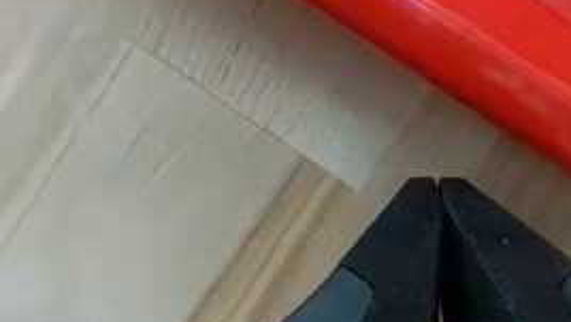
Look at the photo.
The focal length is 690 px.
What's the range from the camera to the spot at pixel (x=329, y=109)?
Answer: I'd say 10.8 cm.
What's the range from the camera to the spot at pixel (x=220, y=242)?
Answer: I'd say 11.1 cm.
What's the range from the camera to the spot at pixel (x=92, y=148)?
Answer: I'd say 10.9 cm.
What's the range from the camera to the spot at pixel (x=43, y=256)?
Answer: I'd say 11.1 cm.
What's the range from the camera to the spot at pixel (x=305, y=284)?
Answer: I'd say 11.2 cm.
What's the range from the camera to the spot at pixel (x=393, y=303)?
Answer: I'd say 6.6 cm.
